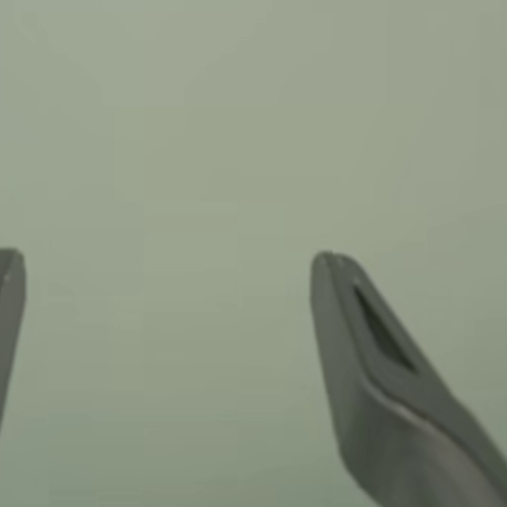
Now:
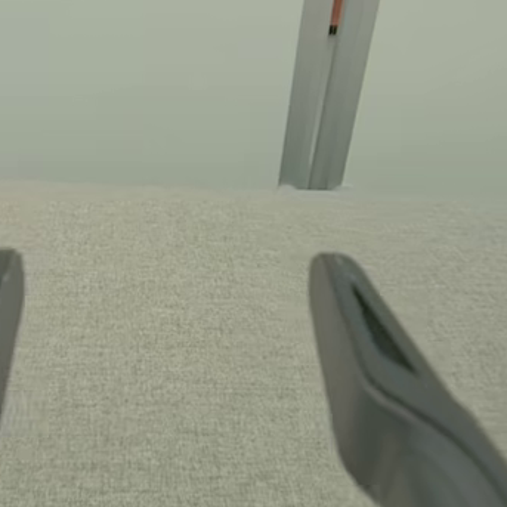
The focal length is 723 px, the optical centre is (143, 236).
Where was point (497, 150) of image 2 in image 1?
out of view
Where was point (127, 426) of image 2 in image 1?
out of view
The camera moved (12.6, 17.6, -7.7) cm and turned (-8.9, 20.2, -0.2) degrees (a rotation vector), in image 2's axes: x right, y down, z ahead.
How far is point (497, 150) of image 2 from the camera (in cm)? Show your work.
Match in image 1: out of view, so can't triangulate
Depth by eye: about 83.5 cm
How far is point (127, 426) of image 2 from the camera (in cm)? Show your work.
Match in image 1: out of view, so can't triangulate
Depth by eye: about 29.0 cm
